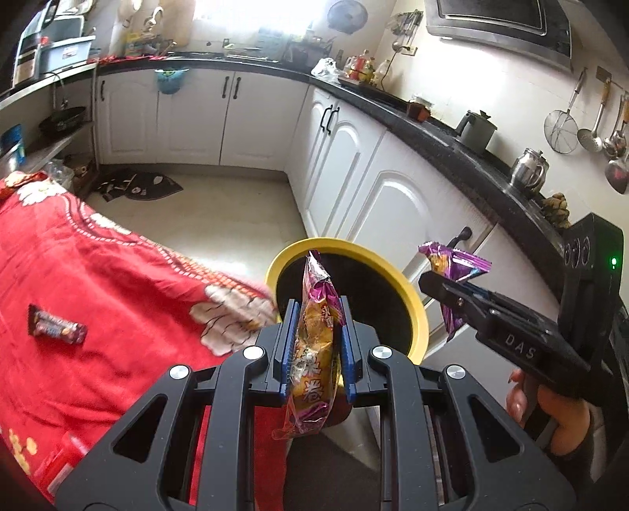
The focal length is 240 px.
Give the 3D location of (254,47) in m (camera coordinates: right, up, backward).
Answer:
(-0.415, 1.400, -1.198)

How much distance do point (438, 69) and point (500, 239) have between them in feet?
4.035

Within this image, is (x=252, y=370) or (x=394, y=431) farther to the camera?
(x=252, y=370)

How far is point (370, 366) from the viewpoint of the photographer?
74mm

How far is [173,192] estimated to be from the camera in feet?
3.915

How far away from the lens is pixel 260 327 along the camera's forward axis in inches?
8.70

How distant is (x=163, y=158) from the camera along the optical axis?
118.2 cm

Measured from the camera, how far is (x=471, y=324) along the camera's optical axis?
0.126m

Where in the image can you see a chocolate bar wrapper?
(55,325)

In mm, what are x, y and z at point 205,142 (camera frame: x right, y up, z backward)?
(-631, 630, -1209)

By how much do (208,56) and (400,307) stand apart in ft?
5.706

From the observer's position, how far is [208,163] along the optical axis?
131.3 cm

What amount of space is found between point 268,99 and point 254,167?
449 mm

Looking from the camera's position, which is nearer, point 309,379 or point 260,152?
point 309,379

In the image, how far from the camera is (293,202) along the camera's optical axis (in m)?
1.432

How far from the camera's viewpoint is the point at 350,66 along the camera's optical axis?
1253 mm

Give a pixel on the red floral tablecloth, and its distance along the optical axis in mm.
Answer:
(118, 295), 185 mm

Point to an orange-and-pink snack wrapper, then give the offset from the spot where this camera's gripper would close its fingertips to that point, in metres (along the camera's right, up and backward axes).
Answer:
[315, 346], offset (0.001, -0.005, 0.036)

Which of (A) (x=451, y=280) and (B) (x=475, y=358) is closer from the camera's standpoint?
(A) (x=451, y=280)

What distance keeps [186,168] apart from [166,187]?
185 millimetres
